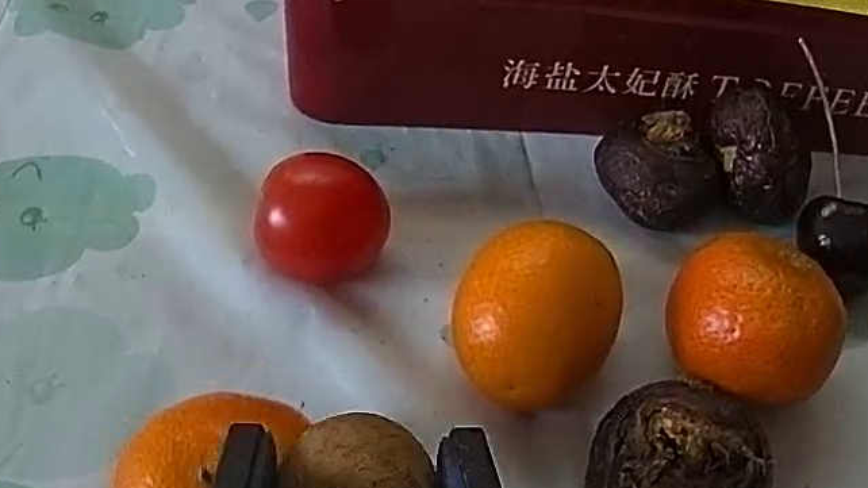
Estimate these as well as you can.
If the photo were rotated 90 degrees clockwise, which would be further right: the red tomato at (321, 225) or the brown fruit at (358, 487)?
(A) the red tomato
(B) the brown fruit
(A) the red tomato
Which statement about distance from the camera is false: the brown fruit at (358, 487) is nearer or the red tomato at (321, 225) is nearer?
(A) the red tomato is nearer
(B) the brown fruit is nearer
(A) the red tomato is nearer
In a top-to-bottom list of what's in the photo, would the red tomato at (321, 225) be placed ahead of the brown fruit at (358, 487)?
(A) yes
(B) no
(A) yes
